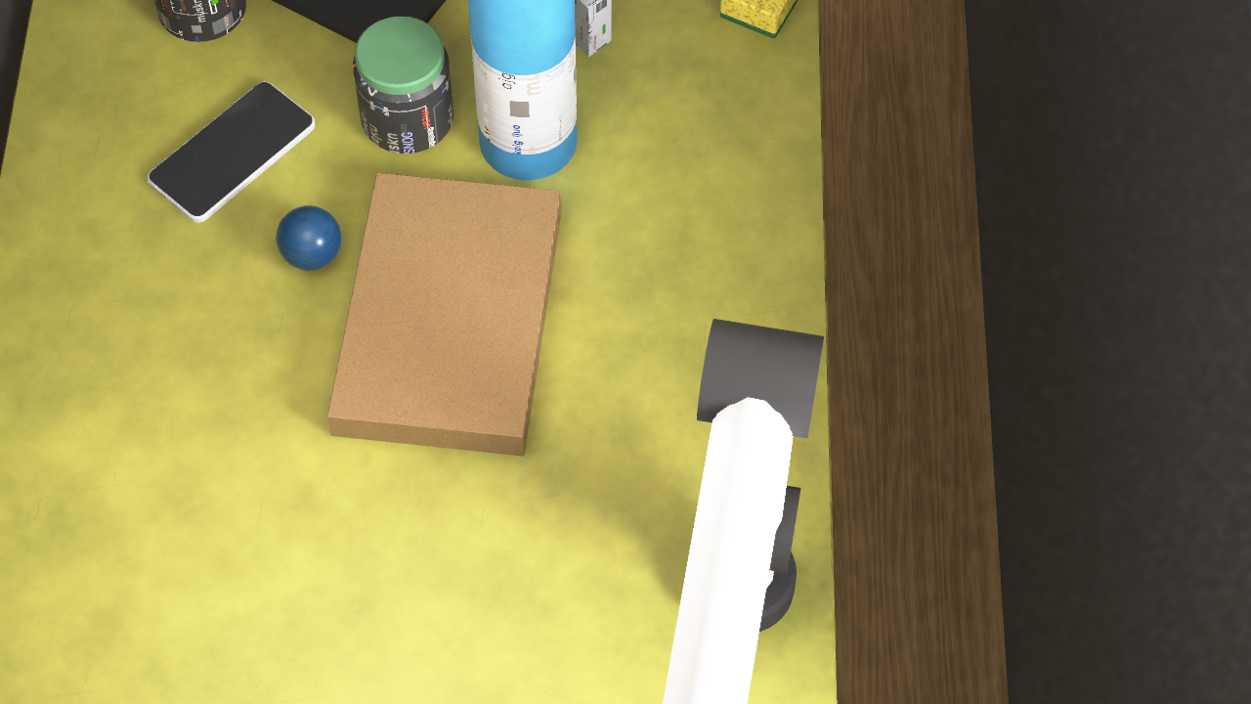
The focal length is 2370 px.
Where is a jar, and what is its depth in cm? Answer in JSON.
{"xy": [403, 85], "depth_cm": 204.0}
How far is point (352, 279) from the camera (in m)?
2.061
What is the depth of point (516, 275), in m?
2.023
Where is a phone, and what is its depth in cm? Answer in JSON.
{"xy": [231, 152], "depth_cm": 211.7}
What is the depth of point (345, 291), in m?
2.054
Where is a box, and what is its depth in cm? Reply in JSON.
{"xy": [447, 315], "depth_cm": 200.3}
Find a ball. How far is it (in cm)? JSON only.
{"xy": [309, 238], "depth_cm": 202.0}
